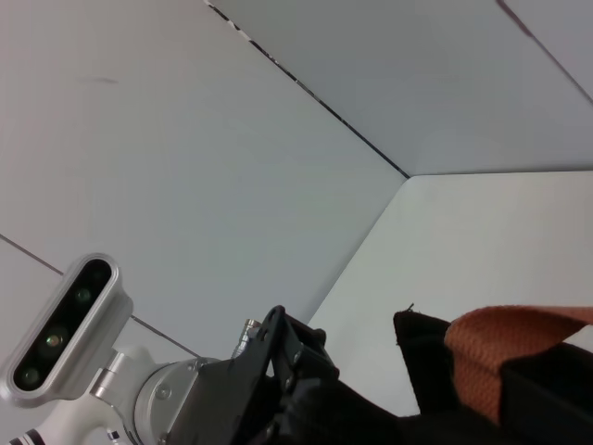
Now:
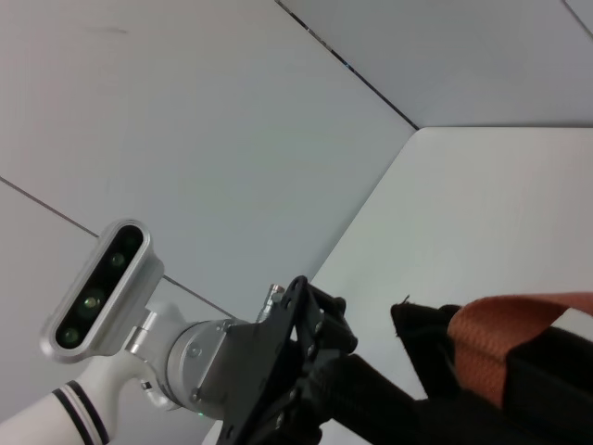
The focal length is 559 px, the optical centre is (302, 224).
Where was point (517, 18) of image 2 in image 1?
[498, 58]
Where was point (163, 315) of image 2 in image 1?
[132, 357]
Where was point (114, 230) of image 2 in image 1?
[80, 264]
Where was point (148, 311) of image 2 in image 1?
[115, 351]
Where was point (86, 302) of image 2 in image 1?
[48, 341]
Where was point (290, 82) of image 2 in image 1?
[280, 132]
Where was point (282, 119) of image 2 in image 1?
[272, 168]
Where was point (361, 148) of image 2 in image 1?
[353, 197]
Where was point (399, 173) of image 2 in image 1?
[392, 221]
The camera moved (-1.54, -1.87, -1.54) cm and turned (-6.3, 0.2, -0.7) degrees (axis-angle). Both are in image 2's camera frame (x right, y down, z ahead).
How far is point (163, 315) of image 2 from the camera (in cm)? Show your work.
Same point in image 1: (132, 357)
Lens distortion: small
With the camera's turn undone = (132, 357) rotated by (6.3, -0.2, 0.7) degrees = (132, 292)
Shift in x = 132 - 163 = -31 px
Pixels from centre = 132 - 302 = -170 px
Depth = (focal length * move right - pixels from centre * move ahead) / shift = (559 * (-1.54) - (-170) * (-1.54)) / (-31) = (-860.86 - 261.8) / (-31) = -1122.66 / (-31) = 36.2 cm
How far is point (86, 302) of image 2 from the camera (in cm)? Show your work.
Same point in image 1: (48, 341)
Lens distortion: small
With the camera's turn undone = (48, 341) rotated by (6.3, -0.2, 0.7) degrees = (49, 275)
Shift in x = 49 - 86 = -37 px
Pixels from centre = 49 - 302 = -253 px
Depth = (focal length * move right - pixels from centre * move ahead) / shift = (559 * (-1.54) - (-253) * (-1.54)) / (-37) = (-860.86 - 389.62) / (-37) = -1250.48 / (-37) = 33.8 cm
